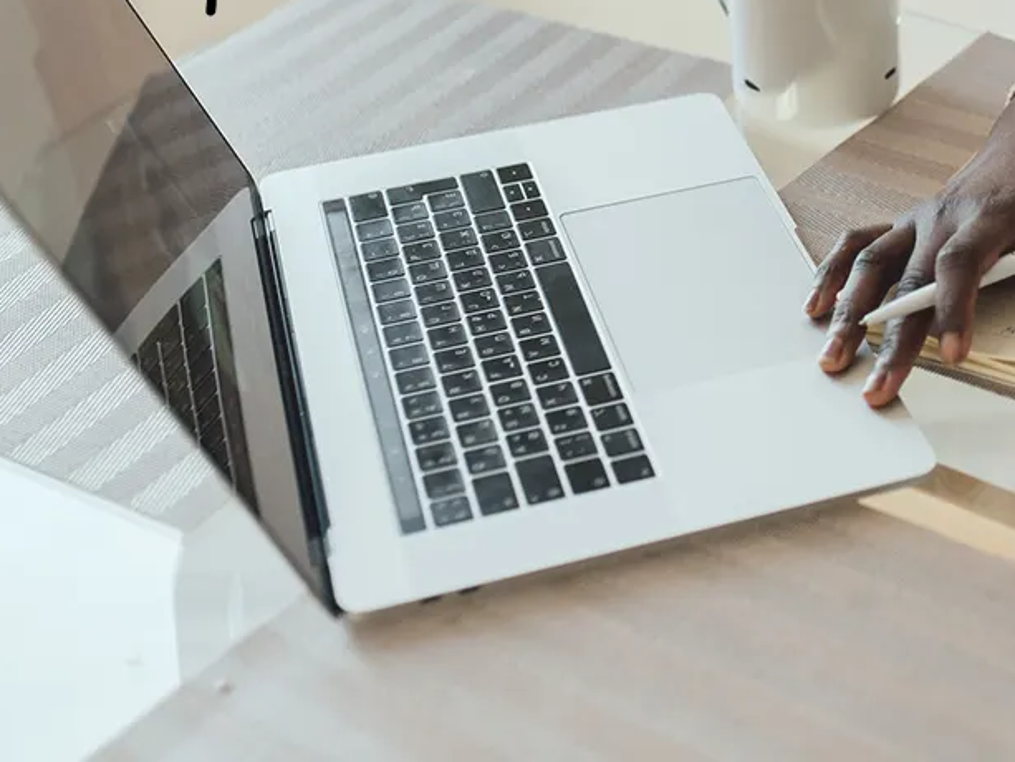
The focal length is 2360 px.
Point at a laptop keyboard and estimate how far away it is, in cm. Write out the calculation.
Position in the image: (481, 350)
Opposite edges: (409, 188), (545, 499)
Size in pixels = √((545 - 409)² + (499 - 188)²) = 339 px
True size ≈ 15.2 cm
Depth = focal length × true size / size in pixels = 2360 × 15.2 / 339 = 105.8 cm
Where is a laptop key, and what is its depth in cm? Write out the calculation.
Position in the image: (572, 320)
Opposite edges: (550, 264), (595, 371)
Size in pixels = √((595 - 550)² + (371 - 264)²) = 116 px
True size ≈ 5.3 cm
Depth = focal length × true size / size in pixels = 2360 × 5.3 / 116 = 107.8 cm
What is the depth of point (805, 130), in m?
1.256
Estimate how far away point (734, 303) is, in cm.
108.6
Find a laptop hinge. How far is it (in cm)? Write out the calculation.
Position in the image: (295, 405)
Opposite edges: (262, 211), (333, 612)
Size in pixels = √((333 - 262)² + (612 - 211)²) = 407 px
True size ≈ 17.7 cm
Depth = focal length × true size / size in pixels = 2360 × 17.7 / 407 = 102.6 cm
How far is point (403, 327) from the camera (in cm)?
107.8
